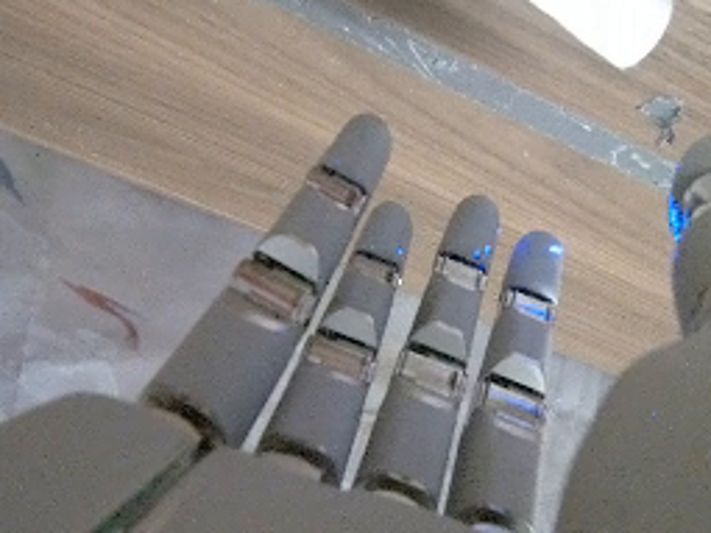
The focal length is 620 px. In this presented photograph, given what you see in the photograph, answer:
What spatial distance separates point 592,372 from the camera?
51.7 centimetres

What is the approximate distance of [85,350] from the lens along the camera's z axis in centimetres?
43.4

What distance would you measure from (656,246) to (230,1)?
21.8 cm

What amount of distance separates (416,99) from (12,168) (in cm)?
31.9

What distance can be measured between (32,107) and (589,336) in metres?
0.392

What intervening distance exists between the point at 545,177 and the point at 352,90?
92 mm

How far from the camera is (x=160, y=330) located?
44.8 cm

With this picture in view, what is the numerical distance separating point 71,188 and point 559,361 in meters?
0.392

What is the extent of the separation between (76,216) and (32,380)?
10.7cm

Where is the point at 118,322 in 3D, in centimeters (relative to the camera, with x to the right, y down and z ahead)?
(-15.8, 3.8, 44.4)

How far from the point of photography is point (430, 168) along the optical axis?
0.311 metres

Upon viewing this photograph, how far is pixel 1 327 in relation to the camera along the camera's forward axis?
429mm

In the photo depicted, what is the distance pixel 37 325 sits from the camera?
1.421ft

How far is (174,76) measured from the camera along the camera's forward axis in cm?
31.8

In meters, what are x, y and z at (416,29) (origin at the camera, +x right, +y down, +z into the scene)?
(0.023, -0.076, 0.229)

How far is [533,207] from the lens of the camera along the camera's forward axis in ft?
1.019

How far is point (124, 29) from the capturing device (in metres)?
0.296

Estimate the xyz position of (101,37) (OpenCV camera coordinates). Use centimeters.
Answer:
(-11.1, -9.2, 30.9)
